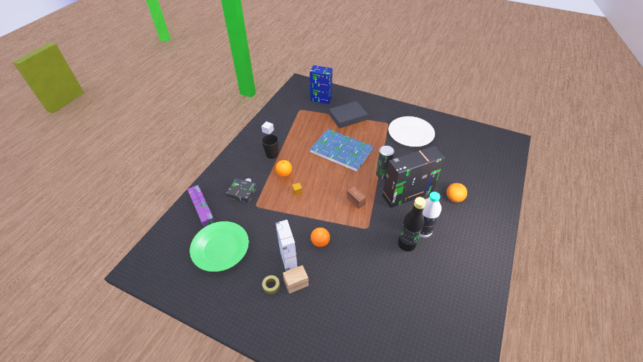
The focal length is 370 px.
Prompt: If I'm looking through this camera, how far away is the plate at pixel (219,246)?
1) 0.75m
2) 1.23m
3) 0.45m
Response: 2)

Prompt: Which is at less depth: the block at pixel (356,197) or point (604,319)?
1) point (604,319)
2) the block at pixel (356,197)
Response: 2)

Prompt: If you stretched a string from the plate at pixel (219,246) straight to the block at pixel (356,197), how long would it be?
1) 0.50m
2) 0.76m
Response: 1)

